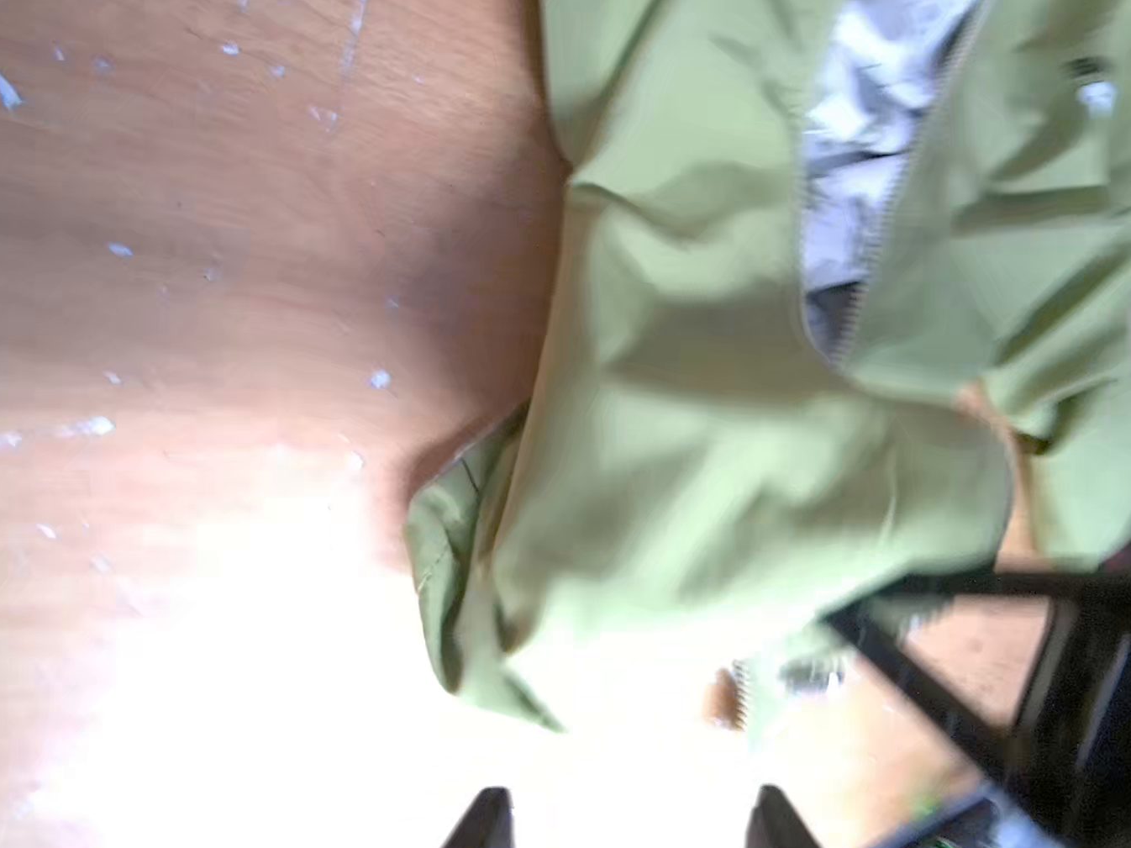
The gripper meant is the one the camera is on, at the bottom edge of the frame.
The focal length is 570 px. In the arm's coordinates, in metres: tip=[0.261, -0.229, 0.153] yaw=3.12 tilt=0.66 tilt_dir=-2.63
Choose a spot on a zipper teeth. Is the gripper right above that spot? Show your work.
Zipper teeth: pixel (894, 208)
Spot straight below the gripper: (417, 608)
Gap right in the picture ≈ 0.222 m
Gap up in the picture ≈ 0.154 m
Picture right, in the arm's axes = (cos(yaw), sin(yaw)) = (cos(3.12), sin(3.12)) = (-1.000, 0.022)
Picture up, in the arm's axes = (-sin(yaw), cos(yaw)) = (-0.022, -1.000)
Move = gap right × picture right + gap up × picture up = 0.222 × (-1.000, 0.022) + 0.154 × (-0.022, -1.000) = (-0.225, -0.149) m
Goal = tip + move = (0.261, -0.229) + (-0.225, -0.149) = (0.036, -0.378) m
Distance to move = √((-0.225)² + (-0.149)²) = 0.270 m
Lined up (within 0.02 m)? 0.270 ≥ 0.02, so no
